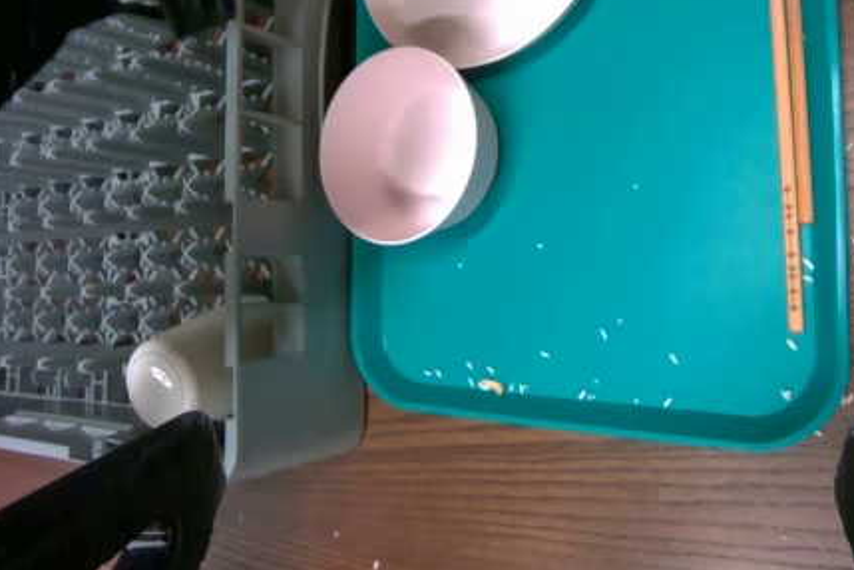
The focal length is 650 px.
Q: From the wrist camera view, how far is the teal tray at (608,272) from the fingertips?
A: about 280 millimeters
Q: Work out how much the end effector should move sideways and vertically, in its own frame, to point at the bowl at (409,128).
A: left by 79 millimeters, then down by 55 millimeters
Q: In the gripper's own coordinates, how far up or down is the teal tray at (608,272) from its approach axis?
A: down by 114 millimeters
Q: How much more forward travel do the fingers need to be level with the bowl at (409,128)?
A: about 338 millimeters
